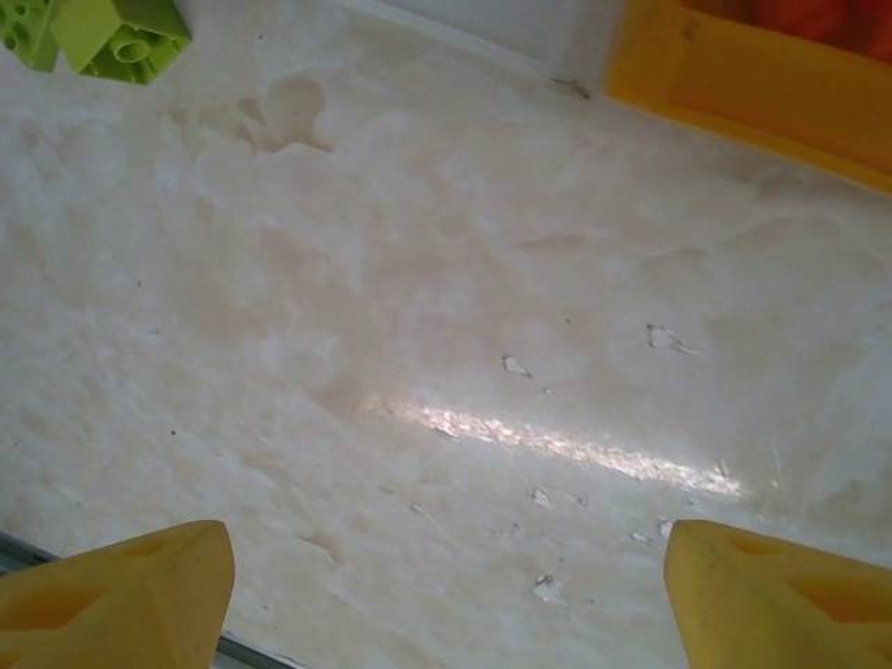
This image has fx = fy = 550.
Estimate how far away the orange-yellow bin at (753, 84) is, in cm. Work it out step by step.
Actual span ≈ 2.4 cm
Edges: (743, 141), (780, 34)
Span in pixels = √((780 - 743)² + (141 - 34)²) = 113 px
Distance = focal length · actual span / span in pixels = 550 · 2.4 / 113 = 11.7 cm
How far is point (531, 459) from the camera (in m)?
0.210
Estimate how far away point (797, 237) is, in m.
0.159
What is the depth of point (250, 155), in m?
0.219
